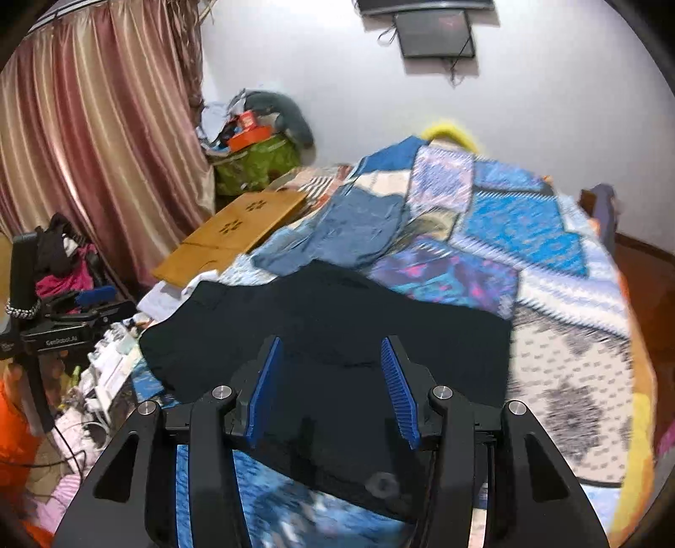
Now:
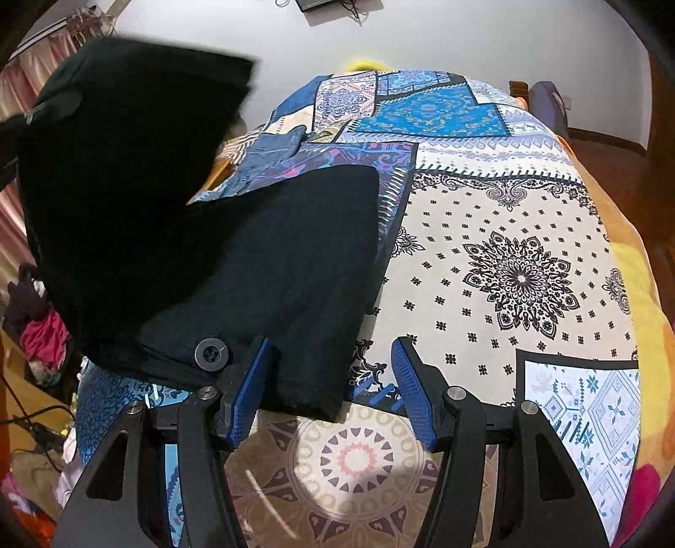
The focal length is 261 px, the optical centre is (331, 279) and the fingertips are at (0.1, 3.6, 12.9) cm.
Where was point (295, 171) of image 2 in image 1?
[417, 270]
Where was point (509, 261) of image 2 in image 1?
[568, 406]
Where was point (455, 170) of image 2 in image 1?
[545, 310]
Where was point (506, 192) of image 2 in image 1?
[577, 341]
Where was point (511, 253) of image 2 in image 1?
[570, 399]
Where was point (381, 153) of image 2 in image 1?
[491, 275]
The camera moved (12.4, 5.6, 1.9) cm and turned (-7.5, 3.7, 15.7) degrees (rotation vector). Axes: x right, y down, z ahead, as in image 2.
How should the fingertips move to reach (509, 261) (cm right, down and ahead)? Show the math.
Match in image 1: (568, 406)
Lens distortion: too large to triangulate
Depth by eye ≈ 17.4 cm
Right of the camera ≈ 14.4 cm
Down from the camera ≈ -1.5 cm
From the fingertips = (right, down, depth) − fingertips = (14.4, -1.5, 17.4) − (0.1, 3.6, 12.9) = (14.3, -5.1, 4.5) cm
Is that point where the fingertips would close? no
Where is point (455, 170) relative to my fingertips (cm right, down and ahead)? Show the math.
Match in image 1: (545, 310)
Lens distortion: too large to triangulate
Depth by eye ≈ 25.8 cm
Right of the camera ≈ 14.4 cm
Down from the camera ≈ -12.7 cm
From the fingertips = (right, down, depth) − fingertips = (14.4, -12.7, 25.8) − (0.1, 3.6, 12.9) = (14.3, -16.3, 12.9) cm
Is that point where the fingertips would close? no
